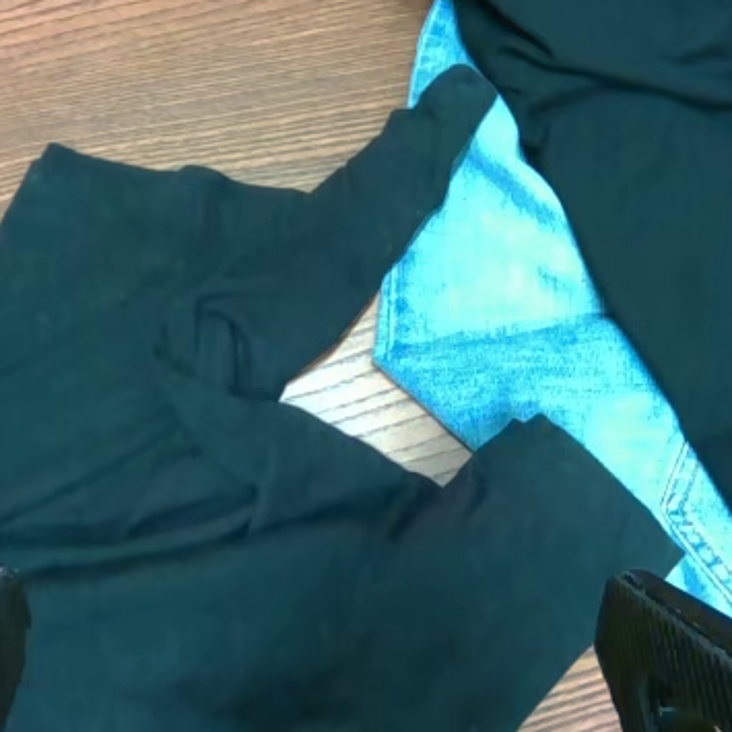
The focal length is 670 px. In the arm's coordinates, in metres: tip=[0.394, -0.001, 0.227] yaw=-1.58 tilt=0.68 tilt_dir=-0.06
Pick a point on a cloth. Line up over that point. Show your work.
Cloth: at (279, 588)
Where the gripper would land: (293, 550)
Offset right in the picture ≈ -0.006 m
Offset up in the picture ≈ -0.018 m
Picture right, in the arm's axes = (cos(yaw), sin(yaw)) = (cos(-1.58), sin(-1.58)) = (-0.009, -1.000)
Picture up, in the arm's axes = (-sin(yaw), cos(yaw)) = (1.000, -0.009)
Move = offset right * picture right + offset up * picture up = -0.006 * (-0.009, -1.000) + (-0.018) * (1.000, -0.009) = (-0.018, 0.006) m
New position = tip + move = (0.394, -0.001) + (-0.018, 0.006) = (0.376, 0.005) m
Distance to move = sqrt((-0.018)^2 + 0.006^2) = 0.019 m
Lined up to begin with (within 0.02 m)? 0.019 < 0.02, so yes
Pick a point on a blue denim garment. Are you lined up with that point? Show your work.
Blue denim garment: at (504, 349)
Where the gripper would land: (293, 550)
Offset right in the picture ≈ 0.105 m
Offset up in the picture ≈ 0.097 m
Picture right, in the arm's axes = (cos(yaw), sin(yaw)) = (cos(-1.58), sin(-1.58)) = (-0.009, -1.000)
Picture up, in the arm's axes = (-sin(yaw), cos(yaw)) = (1.000, -0.009)
Move = offset right * picture right + offset up * picture up = 0.105 * (-0.009, -1.000) + 0.097 * (1.000, -0.009) = (0.096, -0.106) m
New position = tip + move = (0.394, -0.001) + (0.096, -0.106) = (0.490, -0.107) m
Distance to move = sqrt(0.096^2 + (-0.106)^2) = 0.143 m
Lined up (within 0.02 m)? 0.143 >= 0.02, so no
